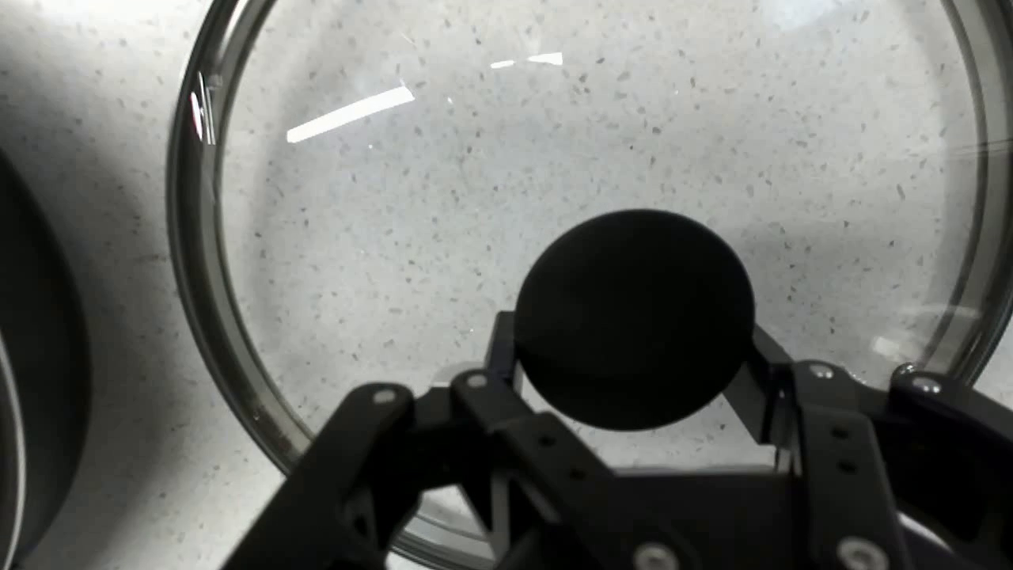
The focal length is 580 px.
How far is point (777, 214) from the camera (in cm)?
21.4
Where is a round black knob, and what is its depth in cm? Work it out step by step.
Pixel: (635, 315)
Edge pixels: (515, 320), (753, 320)
Apparent size = 753 - 515 = 238 px
True size: about 5.9 cm
Distance from the camera = focal length * true size / apparent size = 580 * 5.9 / 238 = 14.4 cm
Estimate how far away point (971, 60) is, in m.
0.199
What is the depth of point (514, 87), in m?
0.202
